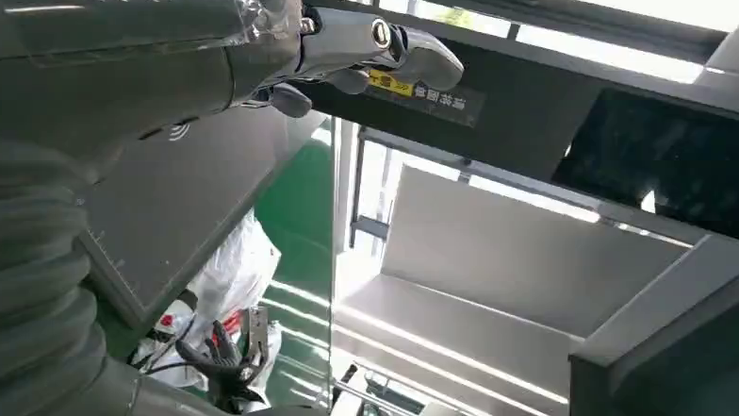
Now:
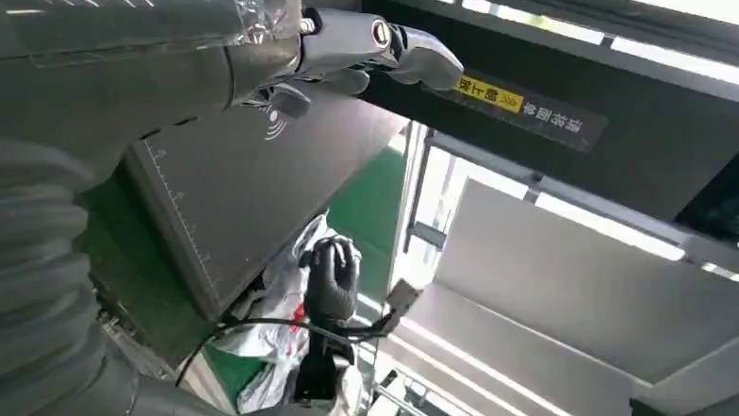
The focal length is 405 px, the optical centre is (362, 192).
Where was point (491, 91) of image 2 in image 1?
[385, 79]
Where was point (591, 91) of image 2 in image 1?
[468, 72]
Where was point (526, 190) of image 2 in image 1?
[459, 173]
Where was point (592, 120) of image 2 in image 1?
[474, 97]
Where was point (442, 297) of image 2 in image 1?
[392, 286]
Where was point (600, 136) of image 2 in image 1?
[482, 111]
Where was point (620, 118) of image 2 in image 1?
[495, 93]
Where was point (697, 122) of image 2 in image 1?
[553, 91]
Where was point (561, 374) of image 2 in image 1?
[509, 343]
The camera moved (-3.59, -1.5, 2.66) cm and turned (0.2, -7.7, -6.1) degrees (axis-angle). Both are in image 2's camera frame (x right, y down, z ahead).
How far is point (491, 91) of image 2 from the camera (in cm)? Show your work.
Match in image 1: (385, 79)
Lens distortion: small
Corrected for the turn = (385, 79) rotated by (-0.2, 7.7, 6.1) degrees = (452, 84)
Shift in x = 452 - 491 = -39 px
Pixels from centre = 452 - 362 = 90 px
Depth = (focal length * move right - pixels from centre * move ahead) / shift = (405 * (-3.59) - 90 * 2.66) / (-39) = (-1453.95 - 239.4) / (-39) = -1693.35 / (-39) = 43.4 cm
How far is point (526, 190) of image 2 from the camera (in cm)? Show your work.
Match in image 1: (459, 173)
Lens distortion: small
Corrected for the turn = (459, 173) rotated by (-0.2, 7.7, 6.1) degrees = (520, 187)
Shift in x = 520 - 526 = -6 px, too small to triangulate
Depth ~ 291.5 cm
